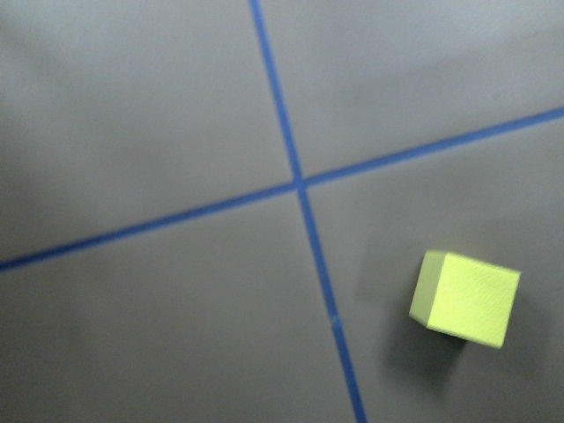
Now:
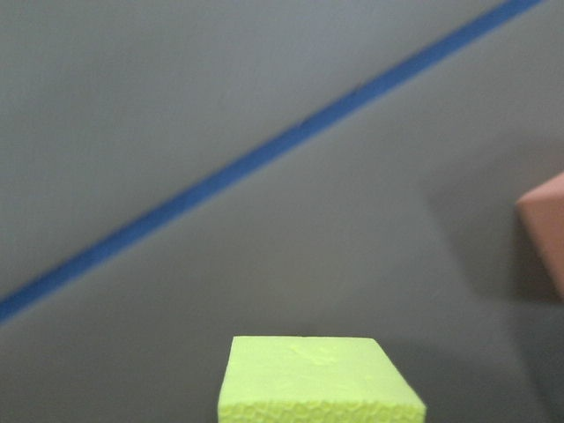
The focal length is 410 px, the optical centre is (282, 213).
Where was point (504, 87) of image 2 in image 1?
out of view
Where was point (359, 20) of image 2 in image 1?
out of view
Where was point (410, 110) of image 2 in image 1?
out of view
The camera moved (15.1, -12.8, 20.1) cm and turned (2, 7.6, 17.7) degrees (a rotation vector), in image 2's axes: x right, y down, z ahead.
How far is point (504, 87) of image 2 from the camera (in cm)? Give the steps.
In image 1: out of view, so can't triangulate
Depth by eye ~ 21.4 cm
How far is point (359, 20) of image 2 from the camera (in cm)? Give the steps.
In image 1: out of view, so can't triangulate
Depth by eye ~ 21.5 cm
